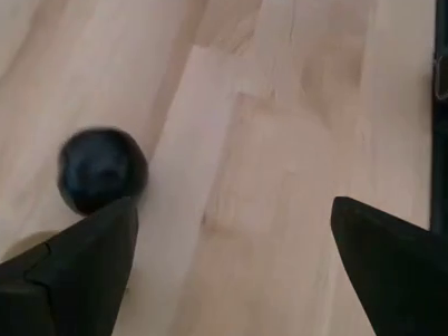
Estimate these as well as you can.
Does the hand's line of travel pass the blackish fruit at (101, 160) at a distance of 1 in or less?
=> No
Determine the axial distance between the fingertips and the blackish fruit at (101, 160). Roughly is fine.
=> About 10 cm
